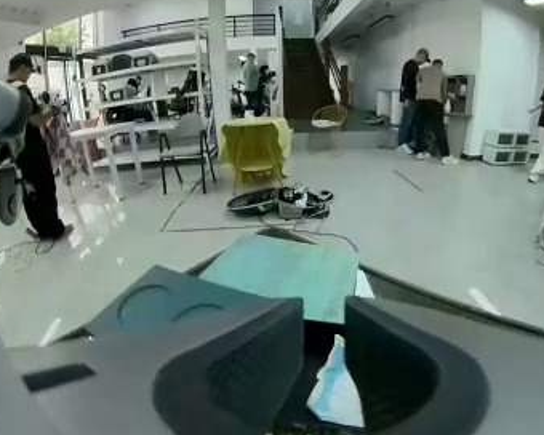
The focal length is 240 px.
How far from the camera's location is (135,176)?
127.09 inches

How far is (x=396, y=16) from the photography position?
373.0 centimetres

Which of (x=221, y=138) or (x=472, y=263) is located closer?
(x=472, y=263)

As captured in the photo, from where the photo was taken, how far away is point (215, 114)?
350.7 centimetres

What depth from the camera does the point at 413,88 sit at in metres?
2.921

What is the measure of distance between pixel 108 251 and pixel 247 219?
111.5 cm

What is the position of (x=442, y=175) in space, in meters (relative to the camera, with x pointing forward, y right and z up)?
(2.462, 2.070, 0.471)

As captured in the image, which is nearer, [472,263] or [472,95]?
[472,263]

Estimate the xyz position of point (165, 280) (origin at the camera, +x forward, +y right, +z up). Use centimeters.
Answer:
(36.8, -16.3, -9.8)

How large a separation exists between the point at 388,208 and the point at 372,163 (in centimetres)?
131.1

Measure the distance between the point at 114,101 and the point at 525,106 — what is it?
21.021ft

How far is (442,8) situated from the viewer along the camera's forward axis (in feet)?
8.014

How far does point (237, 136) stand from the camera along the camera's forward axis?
85.40 inches

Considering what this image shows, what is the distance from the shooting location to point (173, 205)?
2341 mm

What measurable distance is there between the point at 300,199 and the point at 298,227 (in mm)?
259

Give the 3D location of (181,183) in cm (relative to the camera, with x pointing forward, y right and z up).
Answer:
(284.7, -108.4, 38.7)

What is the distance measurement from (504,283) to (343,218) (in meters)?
1.213

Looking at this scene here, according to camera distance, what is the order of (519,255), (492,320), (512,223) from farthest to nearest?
(512,223) > (519,255) > (492,320)

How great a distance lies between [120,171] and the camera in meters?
3.510

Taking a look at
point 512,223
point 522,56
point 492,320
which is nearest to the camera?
point 492,320

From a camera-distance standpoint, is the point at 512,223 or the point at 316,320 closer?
the point at 316,320

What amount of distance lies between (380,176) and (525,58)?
3.286m

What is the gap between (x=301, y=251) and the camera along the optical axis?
1.468ft
